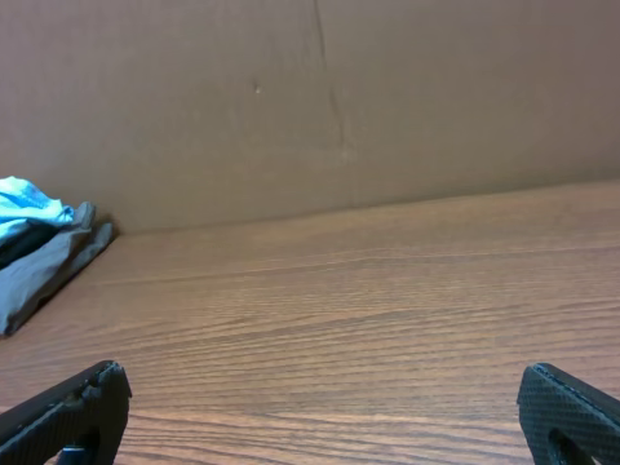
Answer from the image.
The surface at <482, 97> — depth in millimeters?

530 millimetres

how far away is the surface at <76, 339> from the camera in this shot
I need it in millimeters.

489 millimetres

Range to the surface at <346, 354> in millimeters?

367 millimetres

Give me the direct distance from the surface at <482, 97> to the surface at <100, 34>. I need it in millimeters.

520 millimetres

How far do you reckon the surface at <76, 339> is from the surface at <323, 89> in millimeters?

431 millimetres

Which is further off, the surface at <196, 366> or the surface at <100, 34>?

the surface at <100, 34>

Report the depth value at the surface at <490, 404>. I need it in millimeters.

289 millimetres

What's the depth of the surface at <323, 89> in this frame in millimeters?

559 millimetres

